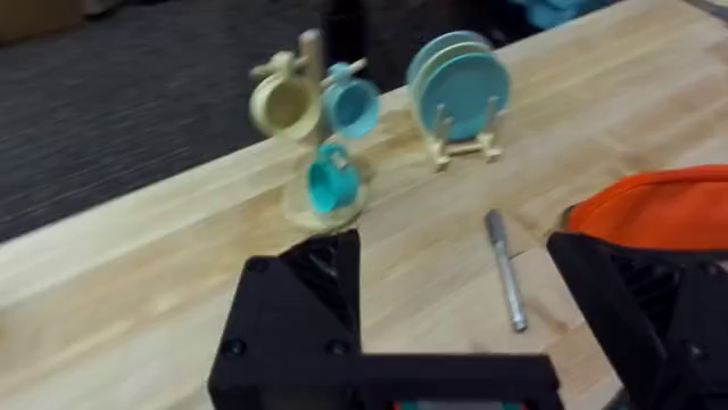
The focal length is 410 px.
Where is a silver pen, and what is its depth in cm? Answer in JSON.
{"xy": [505, 271], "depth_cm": 43.3}
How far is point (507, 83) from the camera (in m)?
0.51
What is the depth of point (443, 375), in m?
0.10
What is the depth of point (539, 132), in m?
0.57
